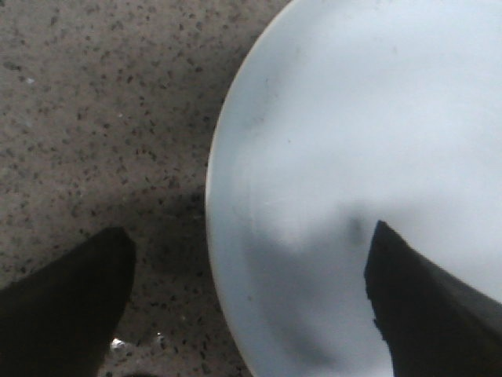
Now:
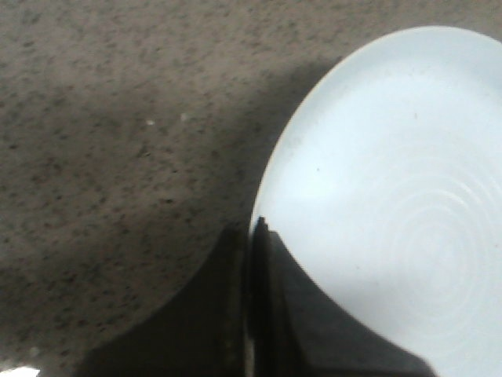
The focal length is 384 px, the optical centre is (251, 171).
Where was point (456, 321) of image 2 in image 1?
out of view
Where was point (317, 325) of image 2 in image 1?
on the gripper
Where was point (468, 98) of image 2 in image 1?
out of view
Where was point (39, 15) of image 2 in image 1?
out of view
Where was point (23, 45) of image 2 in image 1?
out of view
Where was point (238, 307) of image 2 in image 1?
on the gripper
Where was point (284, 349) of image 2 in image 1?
on the gripper
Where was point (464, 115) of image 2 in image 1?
out of view
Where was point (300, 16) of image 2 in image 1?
out of view
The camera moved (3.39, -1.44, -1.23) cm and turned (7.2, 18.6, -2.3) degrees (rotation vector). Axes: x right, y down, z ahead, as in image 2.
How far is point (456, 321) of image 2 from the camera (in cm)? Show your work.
In image 1: out of view, so can't triangulate
Estimated depth ≈ 18.1 cm
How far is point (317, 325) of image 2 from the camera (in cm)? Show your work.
In image 1: it moves with the camera, so can't triangulate
Estimated depth ≈ 7.0 cm
